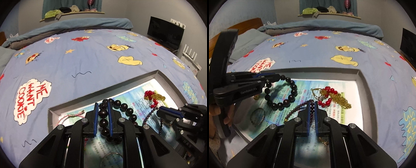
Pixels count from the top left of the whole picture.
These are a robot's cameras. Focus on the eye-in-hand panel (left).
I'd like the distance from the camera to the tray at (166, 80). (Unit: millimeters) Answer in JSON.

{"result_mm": 175}

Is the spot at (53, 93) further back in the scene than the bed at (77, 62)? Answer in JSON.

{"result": false}

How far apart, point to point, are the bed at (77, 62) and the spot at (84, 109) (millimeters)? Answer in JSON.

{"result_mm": 180}

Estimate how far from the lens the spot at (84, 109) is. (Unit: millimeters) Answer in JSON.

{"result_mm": 149}

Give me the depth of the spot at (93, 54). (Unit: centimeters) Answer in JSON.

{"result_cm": 30.2}

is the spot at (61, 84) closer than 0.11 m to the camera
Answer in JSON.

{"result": false}

